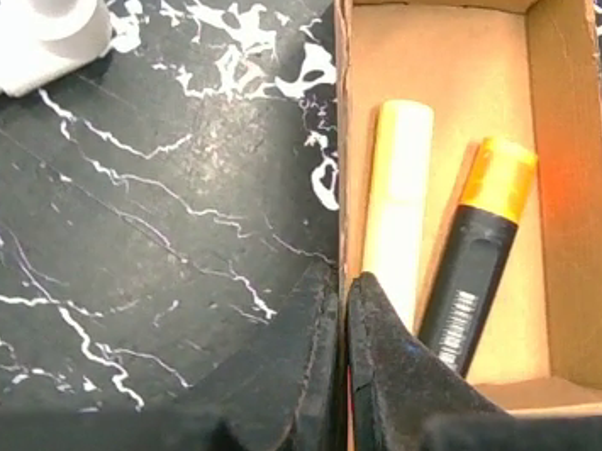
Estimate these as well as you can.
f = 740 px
Would shoving the paper box located at (462, 85) leftward bring it closer to the middle of the picture?
Answer:
yes
Moving the paper box located at (462, 85) away from the photo's centre by pushing: which side is the pusher on, right or left?
Answer:
left
